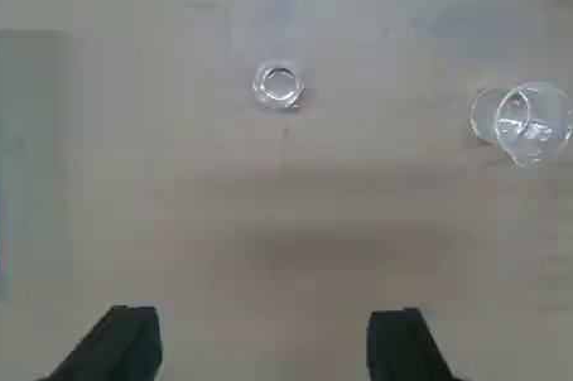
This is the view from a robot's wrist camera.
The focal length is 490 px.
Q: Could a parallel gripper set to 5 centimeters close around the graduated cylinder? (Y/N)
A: N.
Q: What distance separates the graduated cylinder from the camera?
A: 56.8 centimeters.
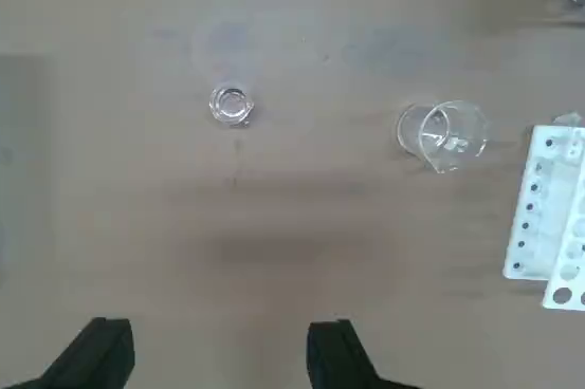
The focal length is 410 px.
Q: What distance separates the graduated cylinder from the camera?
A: 55.1 centimeters.
